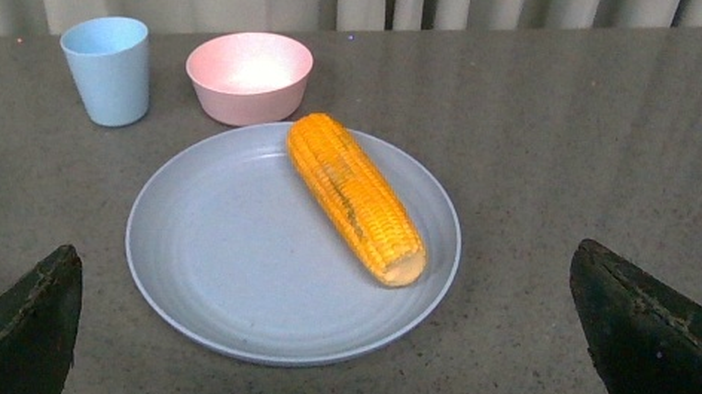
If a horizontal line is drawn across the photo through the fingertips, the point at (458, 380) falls below it.
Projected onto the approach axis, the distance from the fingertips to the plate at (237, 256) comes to 0.23 meters.
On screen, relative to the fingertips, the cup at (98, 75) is higher.
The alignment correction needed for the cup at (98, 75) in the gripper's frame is 0.16 meters to the left and 0.15 meters down.
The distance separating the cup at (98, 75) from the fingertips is 0.45 meters.
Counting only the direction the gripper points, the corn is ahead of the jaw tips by 0.26 meters.
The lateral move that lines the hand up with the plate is 0.04 meters to the left.
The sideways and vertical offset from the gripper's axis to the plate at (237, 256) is 0.04 meters to the left and 0.21 meters down.
